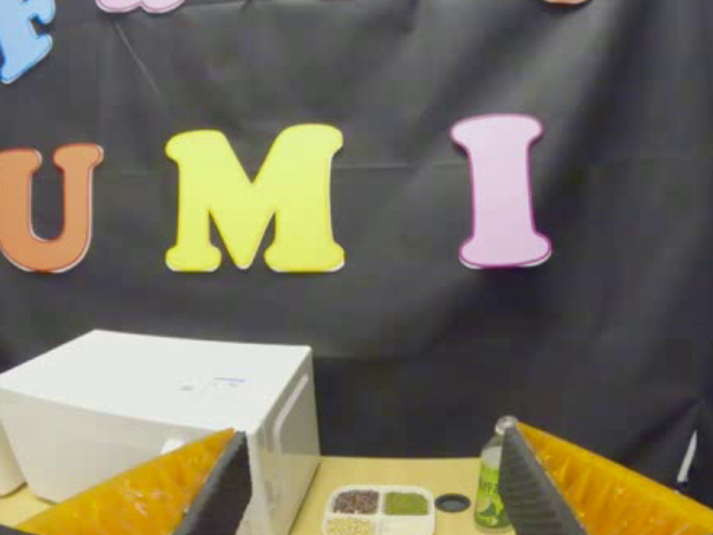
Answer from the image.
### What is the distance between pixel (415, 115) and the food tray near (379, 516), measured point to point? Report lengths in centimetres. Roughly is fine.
78

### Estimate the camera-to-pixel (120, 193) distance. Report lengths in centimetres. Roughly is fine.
100

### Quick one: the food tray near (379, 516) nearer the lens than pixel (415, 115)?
yep

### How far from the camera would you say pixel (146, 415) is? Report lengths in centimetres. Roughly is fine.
57

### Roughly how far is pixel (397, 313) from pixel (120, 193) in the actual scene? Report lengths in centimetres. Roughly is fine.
63

